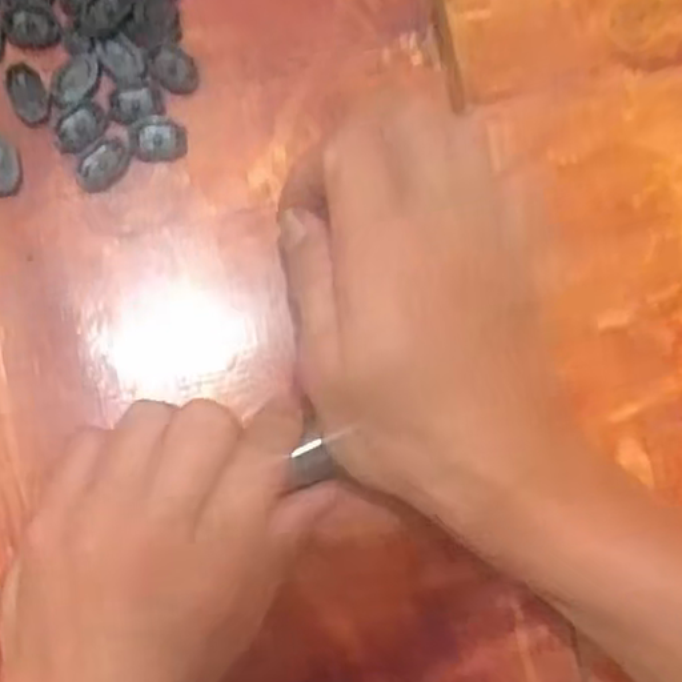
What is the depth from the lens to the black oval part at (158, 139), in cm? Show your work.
Edge pixels: (130, 139), (187, 139)
Physical span across the view ≈ 2.1 cm
Span in pixels = 187 - 130 = 57 px
Focal length ≈ 920 px
Depth = focal length × physical span / span in pixels = 920 × 2.1 / 57 = 33.9 cm
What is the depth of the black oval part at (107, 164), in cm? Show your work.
Edge pixels: (80, 186), (127, 144)
Physical span across the view ≈ 2.3 cm
Span in pixels = √((127 - 80)² + (186 - 144)²) = 63 px
Depth = focal length × physical span / span in pixels = 920 × 2.3 / 63 = 33.6 cm
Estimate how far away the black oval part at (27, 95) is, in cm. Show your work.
Edge pixels: (15, 64), (40, 126)
Physical span across the view ≈ 2.5 cm
Span in pixels = √((40 - 15)² + (126 - 64)²) = 67 px
Depth = focal length × physical span / span in pixels = 920 × 2.5 / 67 = 34.3 cm
